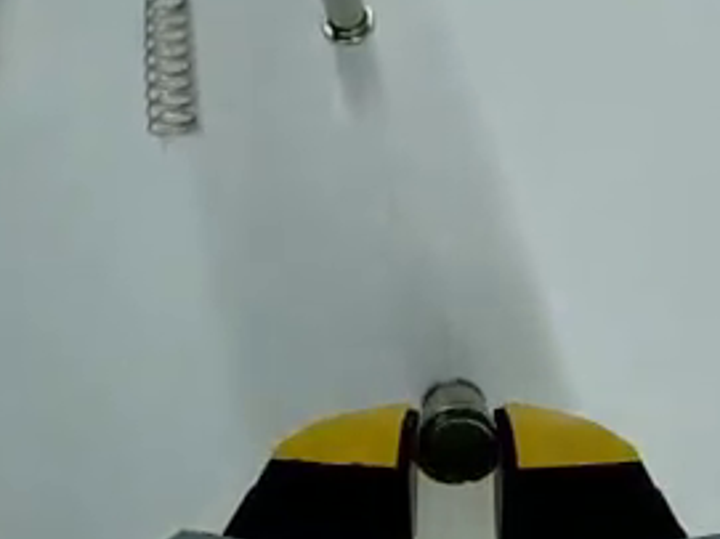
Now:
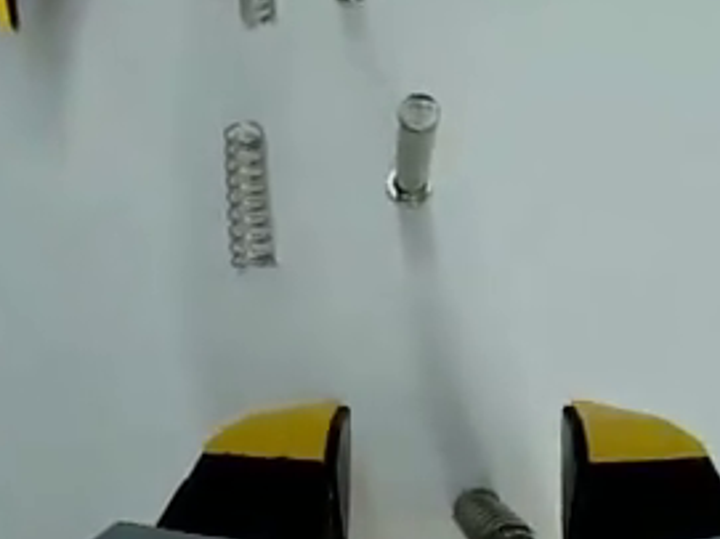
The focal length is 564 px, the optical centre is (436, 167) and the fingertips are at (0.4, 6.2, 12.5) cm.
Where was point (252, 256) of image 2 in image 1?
[174, 123]
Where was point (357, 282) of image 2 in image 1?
[290, 135]
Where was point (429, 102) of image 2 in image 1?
out of view
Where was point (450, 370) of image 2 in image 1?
[404, 231]
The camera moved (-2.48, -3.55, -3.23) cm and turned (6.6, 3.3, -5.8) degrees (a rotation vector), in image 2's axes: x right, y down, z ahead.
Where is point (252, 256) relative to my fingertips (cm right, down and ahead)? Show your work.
In image 1: (174, 123)
Lens distortion: too large to triangulate
Estimated depth ~ 19.3 cm
Right of the camera ~ -6.6 cm
Down from the camera ~ 3.2 cm
From the fingertips = (right, down, depth) - fingertips = (-6.6, 3.2, 19.3) - (0.4, 6.2, 12.5) = (-7.0, -3.0, 6.8) cm
If I closed now, would that point be between the fingertips? no
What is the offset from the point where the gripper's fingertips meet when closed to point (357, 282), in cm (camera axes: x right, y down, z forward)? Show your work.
In image 1: (290, 135)
Lens distortion: small
Without the rotation = (290, 135) rotated by (-6.6, -3.3, 5.8) degrees = (256, 183)
Shift in x = 256 - 357 = -101 px
Pixels from centre = 256 - 436 = -180 px
Depth = (focal length * move right - pixels from centre * move ahead) / shift = (564 * (-2.48) - (-180) * (-3.23)) / (-101) = (-1398.72 - 581.4) / (-101) = -1980.12 / (-101) = 19.6 cm
Right of the camera = (x - centre x) * depth / focal length = (357 - 436) * 19.6 / 564 = -2.7 cm
Down from the camera = (y - centre y) * depth / focal length = (282 - 167) * 19.6 / 564 = 4.0 cm
From the fingertips = (right, down, depth) - fingertips = (-2.7, 4.0, 19.6) - (0.4, 6.2, 12.5) = (-3.1, -2.2, 7.1) cm
If I closed now, would that point be between the fingertips? no
